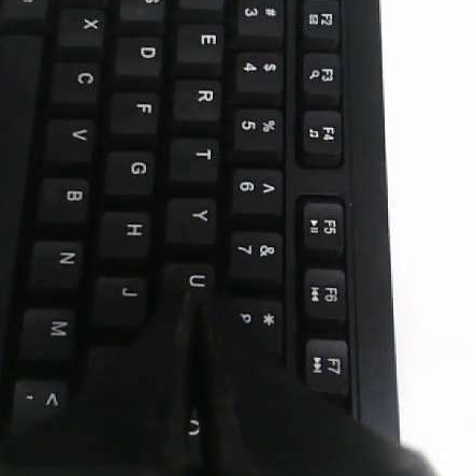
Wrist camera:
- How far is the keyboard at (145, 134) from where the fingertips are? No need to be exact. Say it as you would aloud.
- three inches
